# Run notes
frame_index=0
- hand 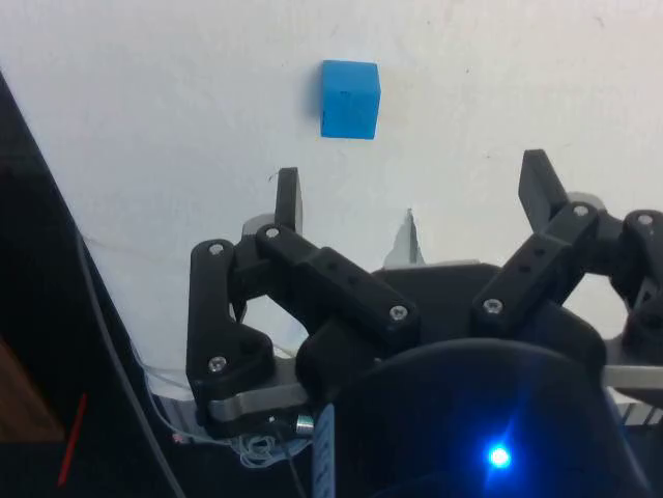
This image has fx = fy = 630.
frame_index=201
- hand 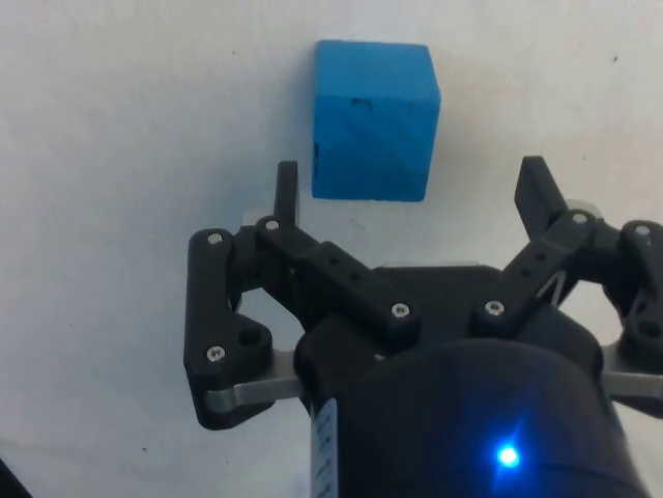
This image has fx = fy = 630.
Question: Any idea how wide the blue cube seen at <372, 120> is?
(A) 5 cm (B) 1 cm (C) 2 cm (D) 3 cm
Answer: A

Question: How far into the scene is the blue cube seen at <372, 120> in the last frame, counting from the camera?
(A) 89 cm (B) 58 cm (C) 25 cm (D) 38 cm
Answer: C

